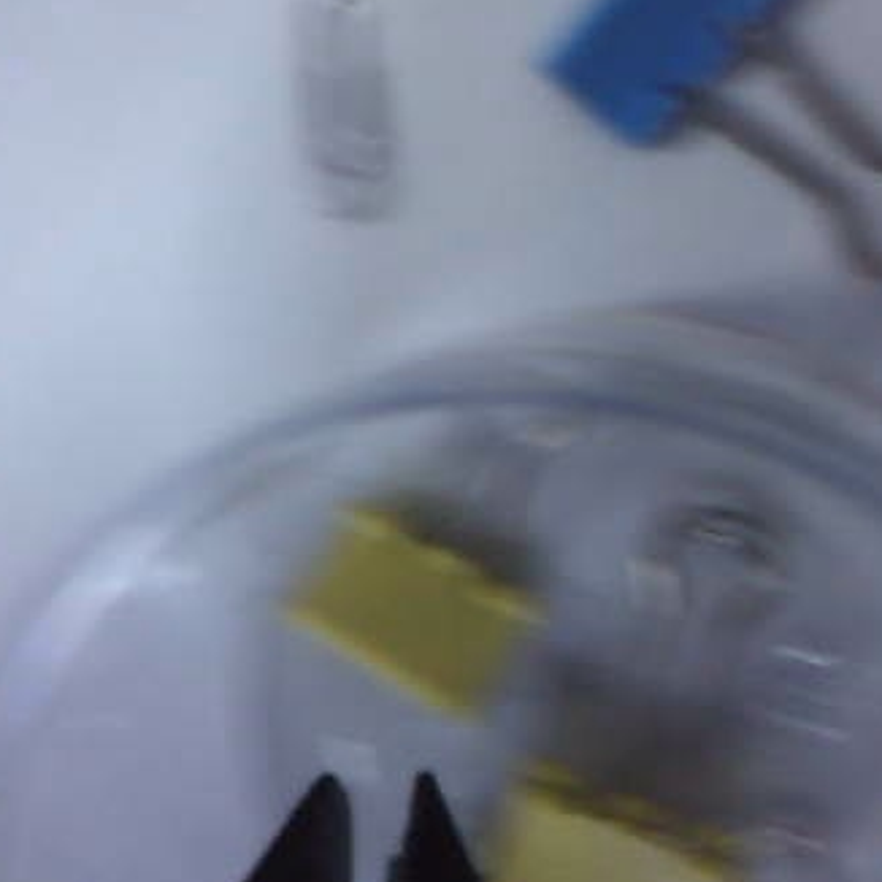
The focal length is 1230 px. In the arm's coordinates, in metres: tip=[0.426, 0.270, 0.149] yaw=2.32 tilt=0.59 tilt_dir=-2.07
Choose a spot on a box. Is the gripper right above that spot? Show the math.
Box: pixel (566, 645)
Spot straight below the gripper: (520, 630)
Offset right in the image ~ 0.004 m
Offset up in the image ~ -0.003 m
Image right, in the arm's axes = (cos(yaw), sin(yaw)) = (cos(2.32), sin(2.32)) = (-0.681, 0.732)
Image up, in the arm's axes = (-sin(yaw), cos(yaw)) = (-0.732, -0.681)
Move = offset right * image right + offset up * image up = 0.004 * (-0.681, 0.732) + (-0.003) * (-0.732, -0.681) = (-0.001, 0.005) m
New position = tip + move = (0.426, 0.270) + (-0.001, 0.005) = (0.425, 0.275) m
Distance to move = sqrt((-0.001)**2 + 0.005**2) = 0.005 m
Lined up (within 0.02 m)? 0.005 < 0.02, so yes
